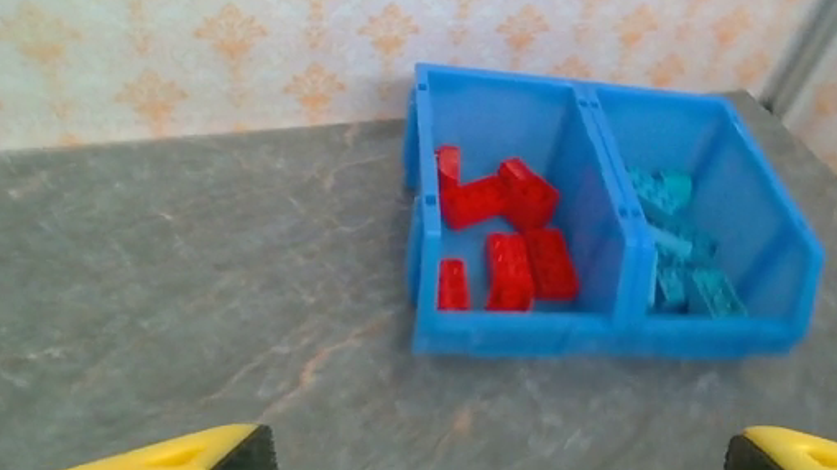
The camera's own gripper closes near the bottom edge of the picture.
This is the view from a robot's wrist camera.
- tool tip to the red lego at (556,280) along axis: 38.6 cm
- the red lego at (556,280) horizontal offset from tool tip: 4.6 cm to the right
